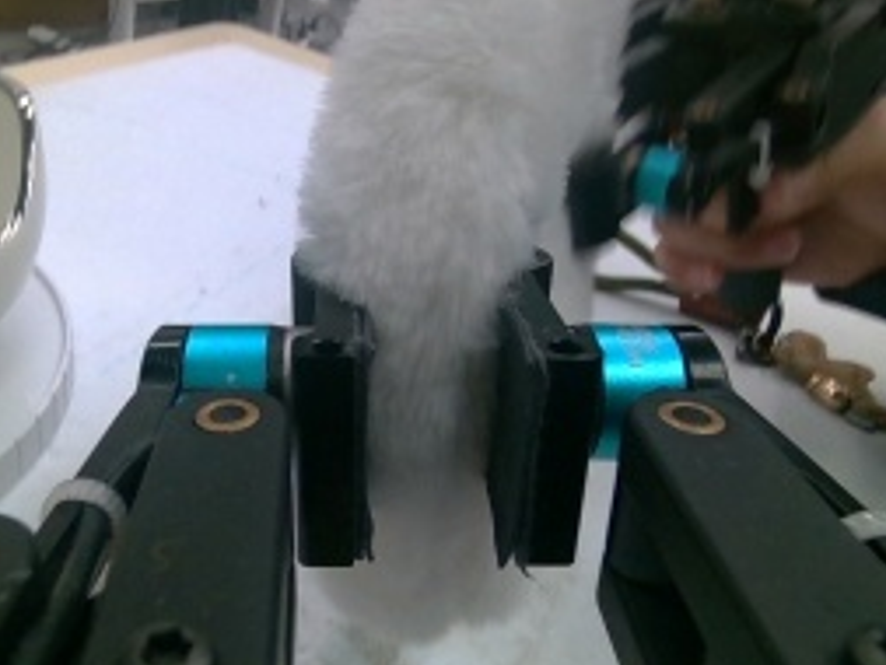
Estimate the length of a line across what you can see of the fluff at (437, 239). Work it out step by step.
Real size ≈ 3.3 cm
Endpoints: (303, 212), (530, 258)
Size in the image = √((530 − 303)² + (258 − 212)²) = 232 px
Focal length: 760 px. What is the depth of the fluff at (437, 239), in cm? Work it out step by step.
Distance from the camera = focal length × real size / size in the image = 760 × 3.3 / 232 = 10.8 cm
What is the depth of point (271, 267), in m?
0.339
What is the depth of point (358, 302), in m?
0.099
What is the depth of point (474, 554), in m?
0.111
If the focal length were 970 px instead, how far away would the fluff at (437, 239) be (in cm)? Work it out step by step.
Distance from the camera = focal length × real size / size in the image = 970 × 3.3 / 232 = 13.8 cm
